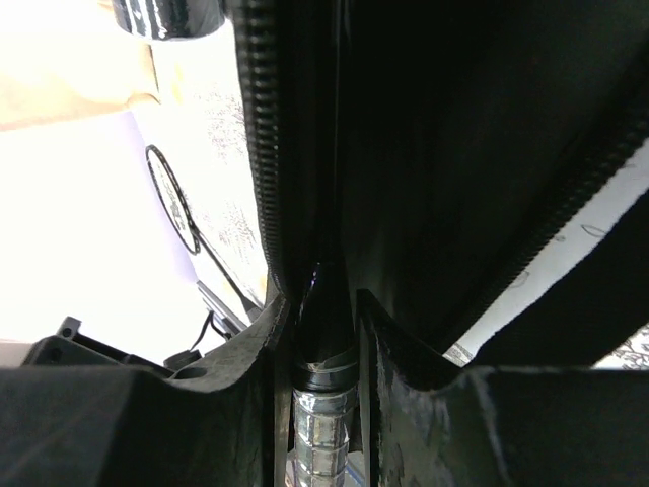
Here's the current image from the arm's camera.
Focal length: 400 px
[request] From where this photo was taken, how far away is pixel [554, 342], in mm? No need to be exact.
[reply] About 138 mm.
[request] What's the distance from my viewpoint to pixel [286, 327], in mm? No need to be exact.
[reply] About 108 mm.
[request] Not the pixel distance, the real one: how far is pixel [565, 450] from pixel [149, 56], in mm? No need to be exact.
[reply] About 539 mm.
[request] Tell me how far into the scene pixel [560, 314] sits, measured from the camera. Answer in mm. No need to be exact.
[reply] About 133 mm.
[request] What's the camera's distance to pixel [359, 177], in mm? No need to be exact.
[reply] About 157 mm.
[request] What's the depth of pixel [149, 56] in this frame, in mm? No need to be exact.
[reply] About 457 mm.
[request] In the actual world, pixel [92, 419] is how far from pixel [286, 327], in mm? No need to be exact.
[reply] About 77 mm.
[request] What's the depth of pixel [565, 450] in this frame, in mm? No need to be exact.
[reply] About 29 mm.
